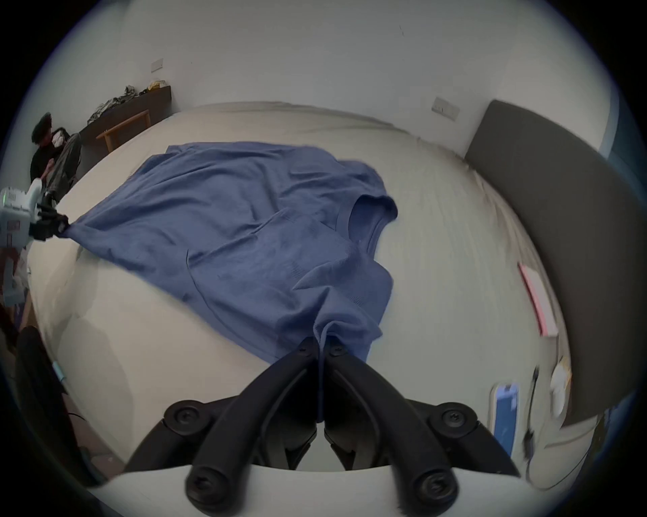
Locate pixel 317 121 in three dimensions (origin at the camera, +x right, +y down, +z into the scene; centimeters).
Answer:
(-2.6, -59.7, 69.4)

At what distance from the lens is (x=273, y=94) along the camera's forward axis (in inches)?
35.29

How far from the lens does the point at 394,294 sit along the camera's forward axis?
0.239 m

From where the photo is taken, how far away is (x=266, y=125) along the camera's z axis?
59.0 centimetres

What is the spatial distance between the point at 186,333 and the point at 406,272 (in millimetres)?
295

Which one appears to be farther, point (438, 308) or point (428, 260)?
point (428, 260)

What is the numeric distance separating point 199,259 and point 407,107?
128.2 cm

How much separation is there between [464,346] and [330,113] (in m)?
1.127

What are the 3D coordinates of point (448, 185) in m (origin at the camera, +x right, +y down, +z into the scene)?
(0.407, -0.239, 0.511)

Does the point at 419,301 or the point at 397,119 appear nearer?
the point at 419,301

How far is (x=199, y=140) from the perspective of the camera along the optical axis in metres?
0.464

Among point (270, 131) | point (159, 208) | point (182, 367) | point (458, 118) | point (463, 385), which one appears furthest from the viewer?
point (458, 118)

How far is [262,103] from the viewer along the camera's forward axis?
2.880 feet

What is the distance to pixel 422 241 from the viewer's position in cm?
31.1

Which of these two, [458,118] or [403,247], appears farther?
[458,118]

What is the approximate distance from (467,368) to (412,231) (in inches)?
9.74

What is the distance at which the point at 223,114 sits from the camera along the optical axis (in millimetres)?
690

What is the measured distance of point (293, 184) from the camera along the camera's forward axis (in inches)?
12.31

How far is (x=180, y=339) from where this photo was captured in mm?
159

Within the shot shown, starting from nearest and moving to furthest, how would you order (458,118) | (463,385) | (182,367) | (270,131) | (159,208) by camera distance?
(182,367)
(463,385)
(159,208)
(270,131)
(458,118)

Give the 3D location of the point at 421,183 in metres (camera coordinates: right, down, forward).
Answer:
(0.274, -0.210, 0.465)

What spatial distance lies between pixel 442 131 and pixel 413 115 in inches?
8.44

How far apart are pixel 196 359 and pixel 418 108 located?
1395 millimetres
